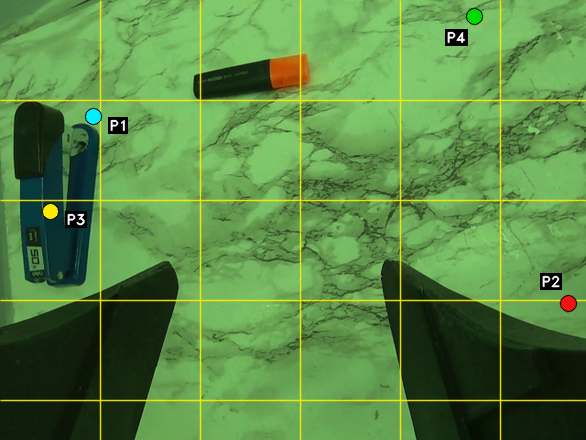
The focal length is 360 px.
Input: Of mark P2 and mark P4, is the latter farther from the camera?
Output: yes
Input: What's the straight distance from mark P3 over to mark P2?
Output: 39.0 cm
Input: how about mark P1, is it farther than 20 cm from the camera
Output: yes
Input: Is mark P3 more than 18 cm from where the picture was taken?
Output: yes
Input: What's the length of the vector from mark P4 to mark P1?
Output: 36.2 cm
